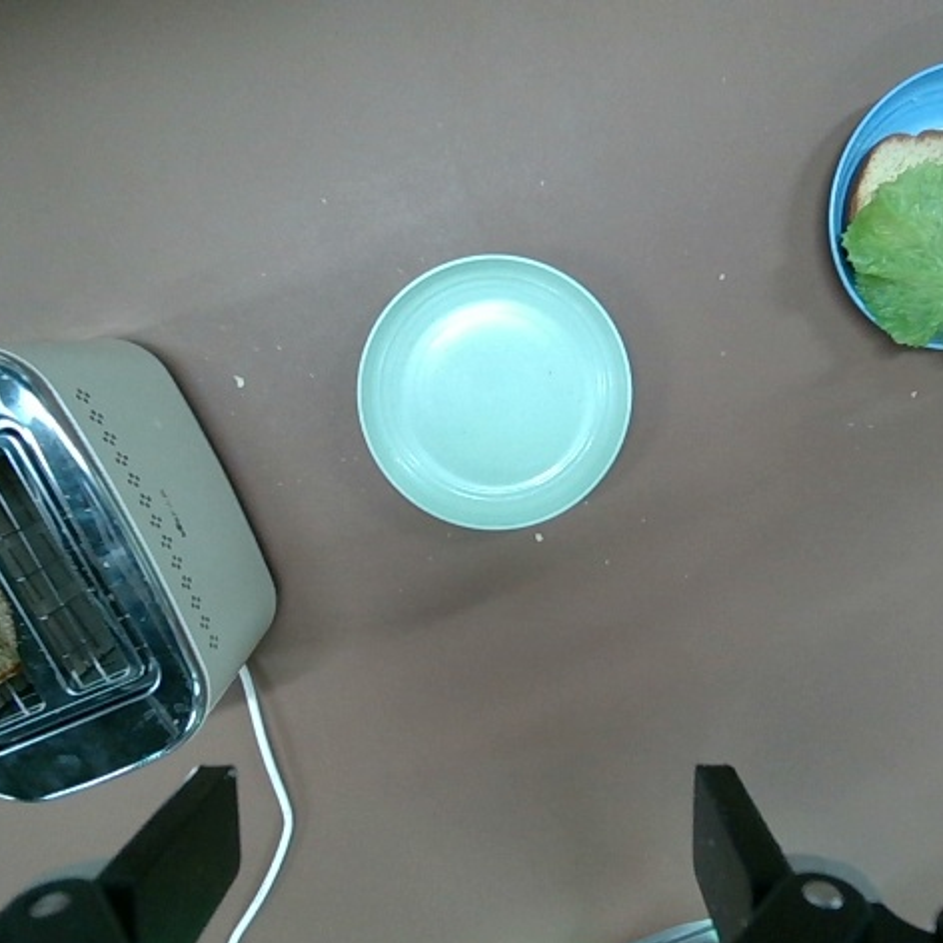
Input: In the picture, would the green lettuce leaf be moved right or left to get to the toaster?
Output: left
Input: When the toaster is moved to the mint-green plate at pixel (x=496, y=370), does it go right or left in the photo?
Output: right
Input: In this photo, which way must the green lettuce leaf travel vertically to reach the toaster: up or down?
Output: down
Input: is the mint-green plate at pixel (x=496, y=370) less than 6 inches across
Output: no
